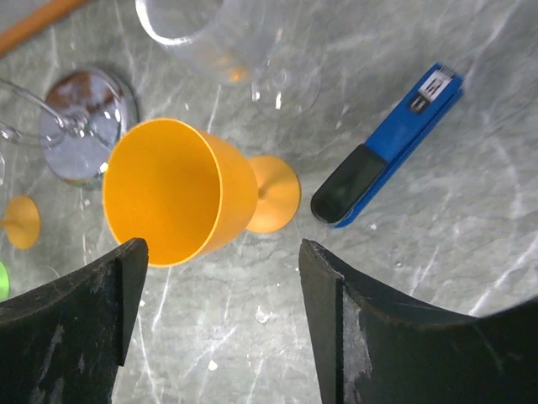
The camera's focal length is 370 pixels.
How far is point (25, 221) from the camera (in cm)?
49.3
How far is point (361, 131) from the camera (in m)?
0.316
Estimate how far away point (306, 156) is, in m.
0.336
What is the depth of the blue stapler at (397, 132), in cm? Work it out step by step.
Physical size ≈ 14.2 cm
Endpoints: (321, 221), (451, 71)
Size in pixels = √((451 − 321)² + (221 − 71)²) = 198 px
Depth = focal length × physical size ÷ size in pixels = 370 × 14.2 ÷ 198 = 26.5 cm
